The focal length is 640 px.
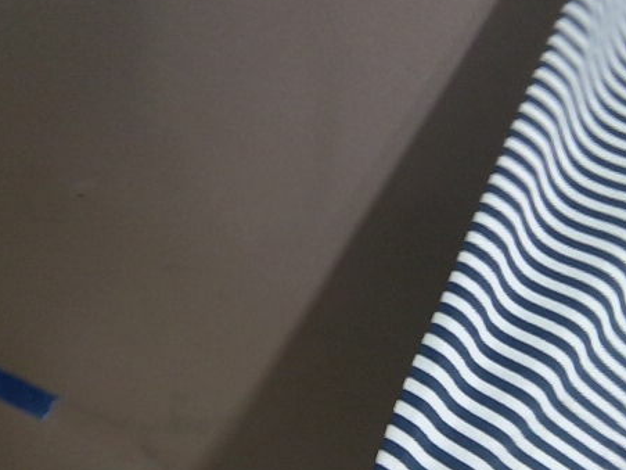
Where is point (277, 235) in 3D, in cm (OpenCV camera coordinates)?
(-1.3, 0.0, 23.5)

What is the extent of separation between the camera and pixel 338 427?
0.748 ft

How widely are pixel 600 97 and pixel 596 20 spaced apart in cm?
2.6

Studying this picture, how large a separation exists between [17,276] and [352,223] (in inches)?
4.77

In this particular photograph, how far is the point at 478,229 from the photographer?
0.634 ft

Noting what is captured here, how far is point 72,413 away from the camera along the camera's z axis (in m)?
0.22

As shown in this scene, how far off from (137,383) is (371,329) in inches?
3.39

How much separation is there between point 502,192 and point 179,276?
0.11 metres

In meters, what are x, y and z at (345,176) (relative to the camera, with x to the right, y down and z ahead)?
(0.012, -0.021, 0.237)

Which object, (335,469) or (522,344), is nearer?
(522,344)

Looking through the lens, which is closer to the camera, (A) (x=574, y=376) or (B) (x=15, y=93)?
(A) (x=574, y=376)

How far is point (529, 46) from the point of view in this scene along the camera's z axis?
0.24 meters

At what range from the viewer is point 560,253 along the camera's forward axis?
210mm

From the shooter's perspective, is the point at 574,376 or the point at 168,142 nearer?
the point at 574,376

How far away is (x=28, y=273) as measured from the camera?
22.7 centimetres

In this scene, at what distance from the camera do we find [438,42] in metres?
0.24

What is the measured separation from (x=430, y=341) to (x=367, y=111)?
9.6 cm

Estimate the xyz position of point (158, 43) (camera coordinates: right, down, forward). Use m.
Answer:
(-0.056, -0.069, 0.238)

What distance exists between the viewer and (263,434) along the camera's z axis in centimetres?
22.7

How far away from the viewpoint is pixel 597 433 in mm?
209

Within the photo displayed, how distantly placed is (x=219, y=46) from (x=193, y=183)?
5.1cm
